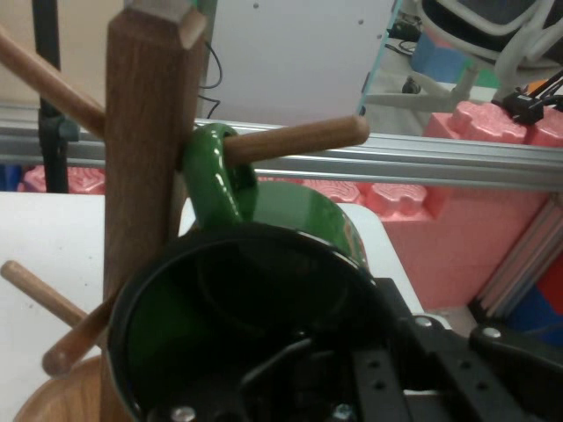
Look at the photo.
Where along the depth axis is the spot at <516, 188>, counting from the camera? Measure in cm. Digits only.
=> 101.2
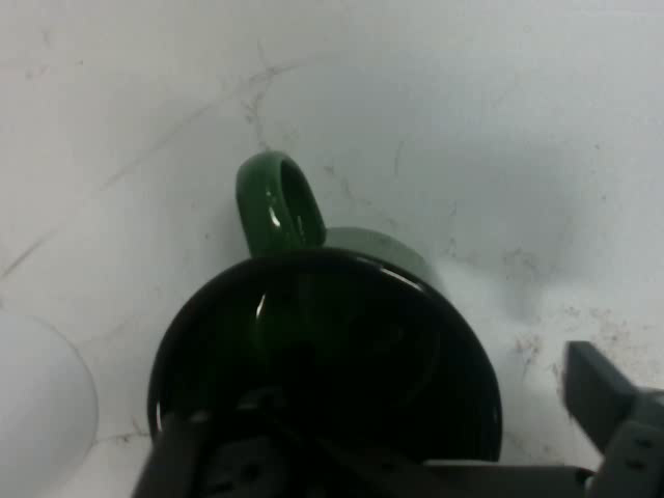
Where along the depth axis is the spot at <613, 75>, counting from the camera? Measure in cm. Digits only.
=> 21.6
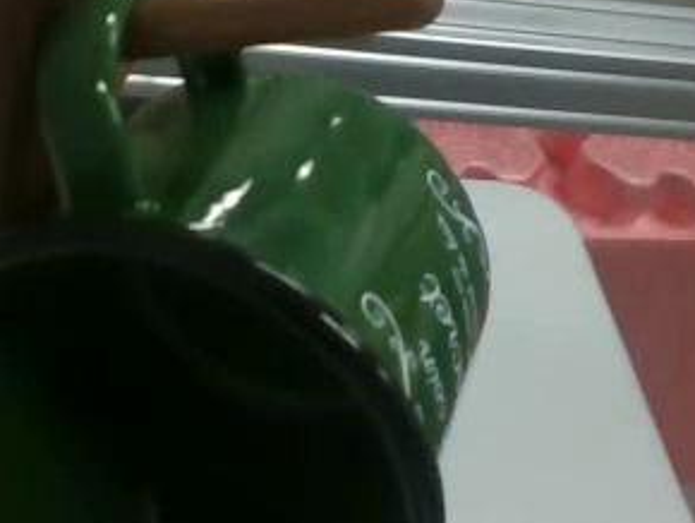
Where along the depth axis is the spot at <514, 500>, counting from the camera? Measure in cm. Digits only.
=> 55.1
